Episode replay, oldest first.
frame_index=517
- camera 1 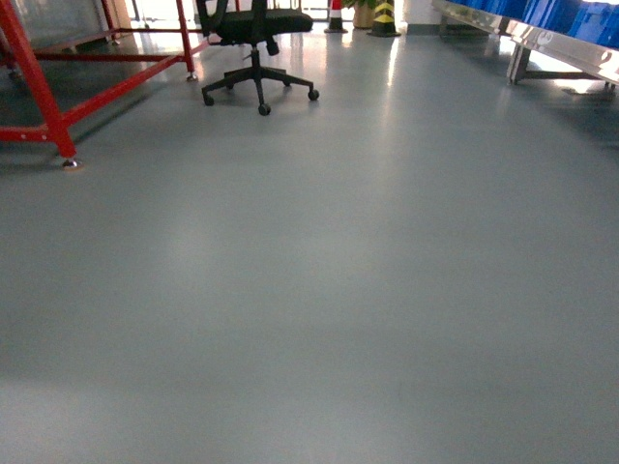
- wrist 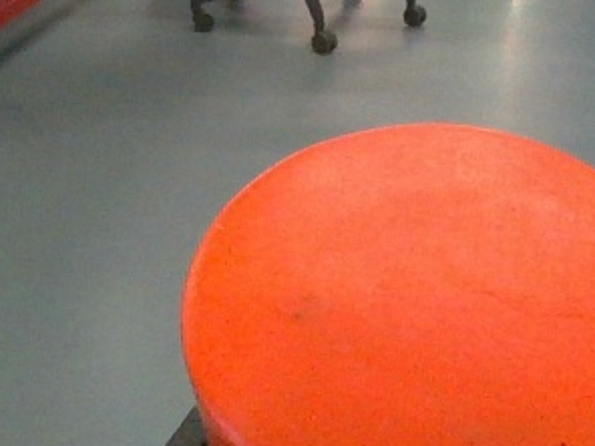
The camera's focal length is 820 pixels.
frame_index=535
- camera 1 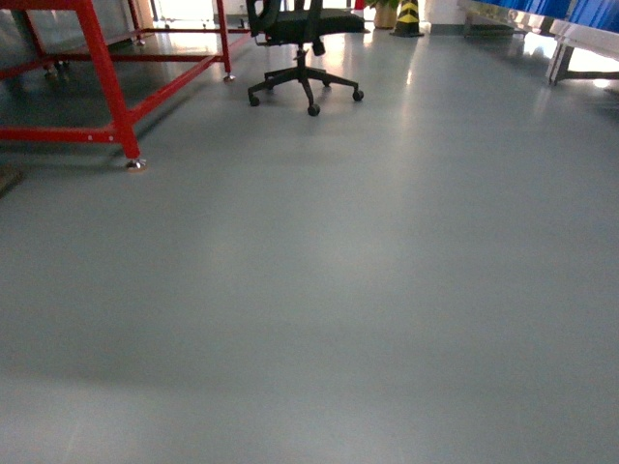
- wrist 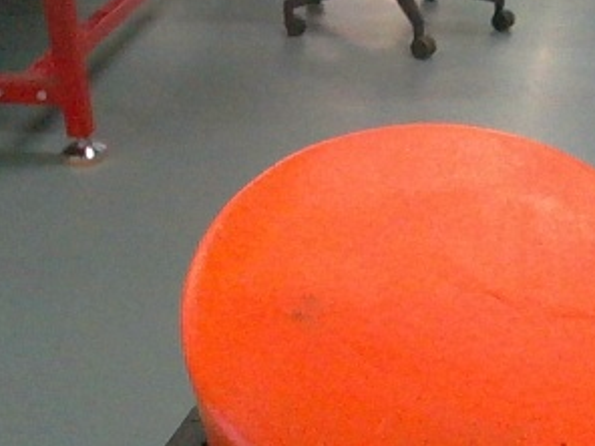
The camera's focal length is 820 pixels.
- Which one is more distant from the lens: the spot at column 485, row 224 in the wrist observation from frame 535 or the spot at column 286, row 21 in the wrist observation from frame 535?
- That's the spot at column 286, row 21 in the wrist observation from frame 535.
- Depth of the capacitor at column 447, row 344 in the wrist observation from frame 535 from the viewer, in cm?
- I'd estimate 6.6 cm.
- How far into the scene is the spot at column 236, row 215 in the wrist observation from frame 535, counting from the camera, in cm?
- Around 7.5 cm.
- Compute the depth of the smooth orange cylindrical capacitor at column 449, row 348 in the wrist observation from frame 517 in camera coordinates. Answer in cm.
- The smooth orange cylindrical capacitor at column 449, row 348 in the wrist observation from frame 517 sits about 6.6 cm away.
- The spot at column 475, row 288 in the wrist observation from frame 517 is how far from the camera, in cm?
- It's about 6.9 cm away.
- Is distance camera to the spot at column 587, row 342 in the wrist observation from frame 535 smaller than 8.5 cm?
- yep
